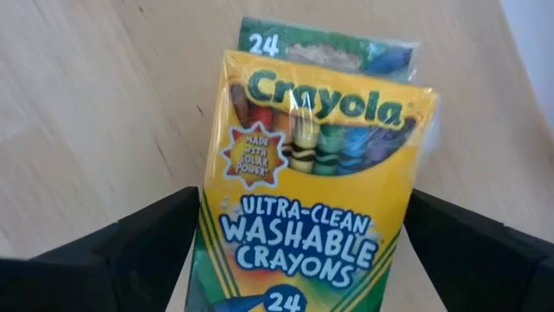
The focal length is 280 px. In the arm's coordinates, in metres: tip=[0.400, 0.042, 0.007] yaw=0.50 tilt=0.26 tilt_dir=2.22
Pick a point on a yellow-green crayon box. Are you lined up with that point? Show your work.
Yellow-green crayon box: pixel (312, 165)
Where the gripper would land: (301, 203)
Gap right in the image ≈ 0.002 m
Gap up in the image ≈ 0.017 m
Image right, in the arm's axes = (cos(yaw), sin(yaw)) = (cos(0.50), sin(0.50)) = (0.878, 0.479)
Image up, in the arm's axes = (-sin(yaw), cos(yaw)) = (-0.479, 0.878)
Move = gap right × image right + gap up × image up = 0.002 × (0.878, 0.479) + 0.017 × (-0.479, 0.878) = (-0.006, 0.016) m
Target = tip + move = (0.400, 0.042) + (-0.006, 0.016) = (0.394, 0.058) m
Distance to move = √((-0.006)² + 0.016²) = 0.017 m
Lined up (within 0.02 m)? 0.017 < 0.02, so yes
